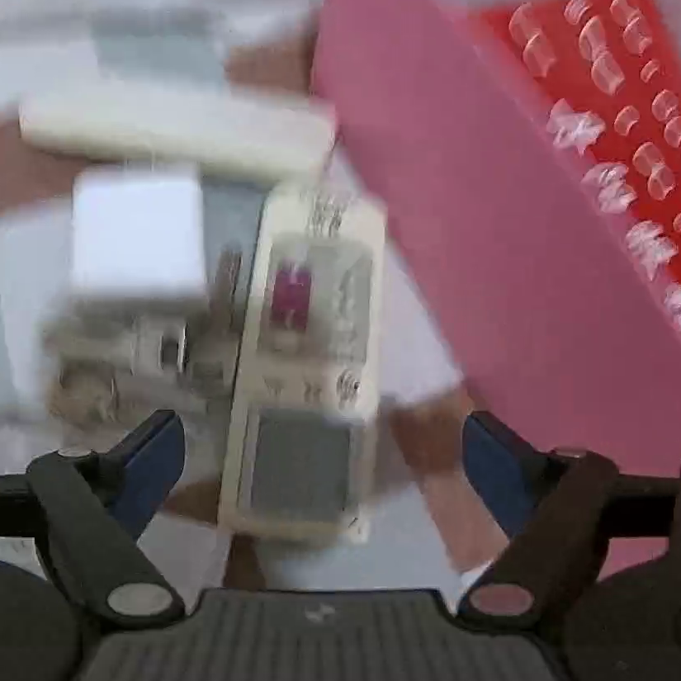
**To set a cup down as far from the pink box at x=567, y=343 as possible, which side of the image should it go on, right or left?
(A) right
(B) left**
B

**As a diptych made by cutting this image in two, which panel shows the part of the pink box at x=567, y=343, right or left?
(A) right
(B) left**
A

